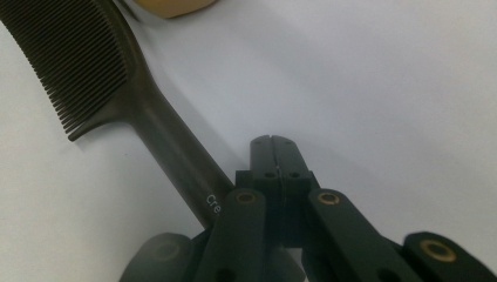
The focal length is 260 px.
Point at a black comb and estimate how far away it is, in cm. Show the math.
Position in the image: (72, 33)
Endpoints: (69, 136), (152, 81)
Size in the image = sqrt((152 - 69)^2 + (136 - 81)^2) = 100 px
Physical size ≈ 4.5 cm
Depth = focal length * physical size / size in the image = 260 * 4.5 / 100 = 11.7 cm
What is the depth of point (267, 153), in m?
0.087
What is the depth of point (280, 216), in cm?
7.6
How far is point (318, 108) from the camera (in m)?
0.118
